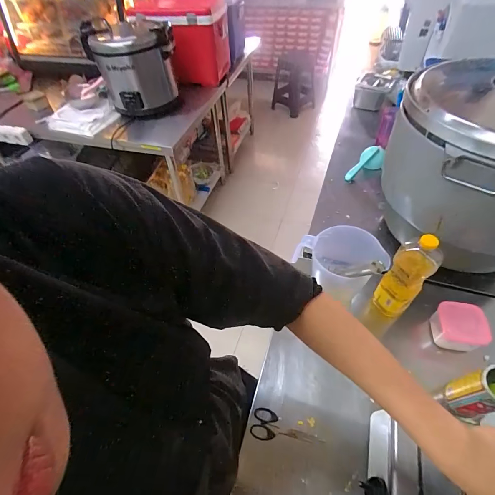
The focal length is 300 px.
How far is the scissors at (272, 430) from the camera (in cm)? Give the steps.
Edges: (259, 407), (321, 443)
Real size parallel to the image plane ≈ 14.9 cm
Size in pixels = sqrt((321 - 259)^2 + (443 - 407)^2) = 72 px
Depth = focal length * real size / size in pixels = 300 * 14.9 / 72 = 62.1 cm
